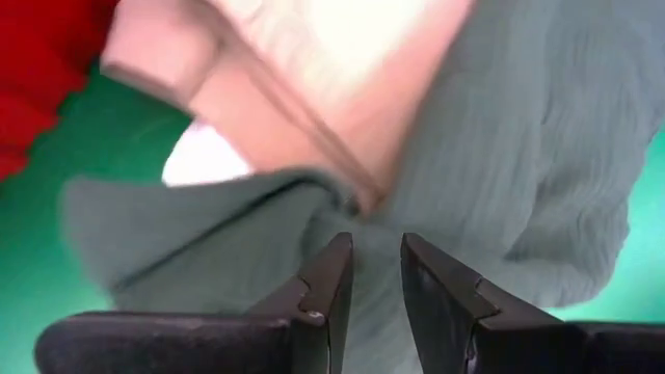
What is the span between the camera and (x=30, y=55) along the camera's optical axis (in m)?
0.179

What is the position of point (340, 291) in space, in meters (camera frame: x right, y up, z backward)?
(0.001, -0.022, -0.072)

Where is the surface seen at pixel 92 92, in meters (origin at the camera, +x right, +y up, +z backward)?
(-0.164, 0.066, -0.226)

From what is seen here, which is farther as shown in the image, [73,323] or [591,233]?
[591,233]

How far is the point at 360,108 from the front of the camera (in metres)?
0.175

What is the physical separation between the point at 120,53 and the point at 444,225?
179 mm

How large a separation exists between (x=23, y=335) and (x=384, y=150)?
23.8 centimetres

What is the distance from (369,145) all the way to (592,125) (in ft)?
0.458

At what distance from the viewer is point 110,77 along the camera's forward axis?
22.9 centimetres

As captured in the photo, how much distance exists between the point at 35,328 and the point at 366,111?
0.234 meters

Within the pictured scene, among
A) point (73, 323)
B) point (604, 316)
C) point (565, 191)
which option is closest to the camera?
point (73, 323)

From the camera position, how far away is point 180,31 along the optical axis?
6.76 inches

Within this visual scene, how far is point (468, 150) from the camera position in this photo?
14.9 centimetres

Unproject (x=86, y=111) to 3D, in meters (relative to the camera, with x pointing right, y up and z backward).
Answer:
(-0.167, 0.053, -0.223)

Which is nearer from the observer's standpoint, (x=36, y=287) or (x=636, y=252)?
(x=36, y=287)

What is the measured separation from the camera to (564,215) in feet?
0.618

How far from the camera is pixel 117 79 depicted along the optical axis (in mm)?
230

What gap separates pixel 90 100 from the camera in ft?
0.738

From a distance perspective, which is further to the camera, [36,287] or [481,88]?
[36,287]

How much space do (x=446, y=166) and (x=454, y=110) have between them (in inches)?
1.05

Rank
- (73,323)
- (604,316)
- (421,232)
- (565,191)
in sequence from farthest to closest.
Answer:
(604,316) > (565,191) > (421,232) > (73,323)

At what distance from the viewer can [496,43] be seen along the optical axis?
6.31 inches

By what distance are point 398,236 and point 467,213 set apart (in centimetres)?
3.4
